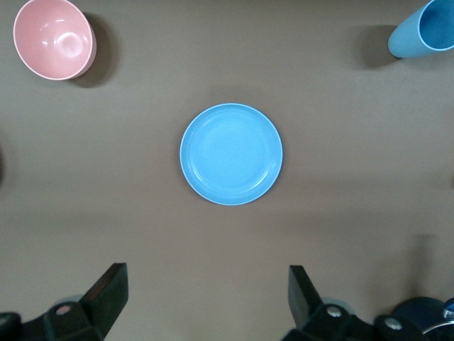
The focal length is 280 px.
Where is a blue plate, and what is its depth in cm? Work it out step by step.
Pixel: (232, 154)
Opposite edges: (179, 154), (282, 154)
Apparent span = 282 - 179 = 103 px
True span ≈ 20.1 cm
Depth = focal length × true span / apparent span = 280 × 20.1 / 103 = 54.6 cm
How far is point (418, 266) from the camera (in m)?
0.591
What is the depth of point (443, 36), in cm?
46.0
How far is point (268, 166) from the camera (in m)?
0.547
